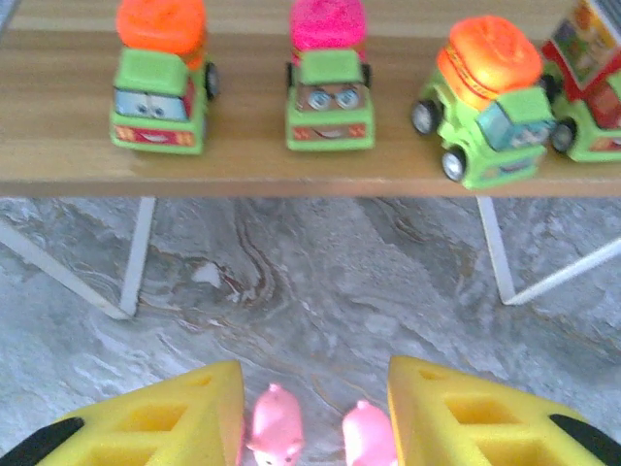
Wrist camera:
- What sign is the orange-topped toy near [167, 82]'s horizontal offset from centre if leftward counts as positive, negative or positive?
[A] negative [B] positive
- [B]
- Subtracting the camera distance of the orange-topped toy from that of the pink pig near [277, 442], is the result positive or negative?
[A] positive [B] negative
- [A]
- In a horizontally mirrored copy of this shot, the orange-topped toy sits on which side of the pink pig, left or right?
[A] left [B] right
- [B]
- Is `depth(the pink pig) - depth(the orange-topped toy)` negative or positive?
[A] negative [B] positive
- [B]
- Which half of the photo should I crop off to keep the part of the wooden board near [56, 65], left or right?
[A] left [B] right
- [B]
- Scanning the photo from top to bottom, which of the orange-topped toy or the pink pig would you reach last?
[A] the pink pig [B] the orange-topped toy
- [A]
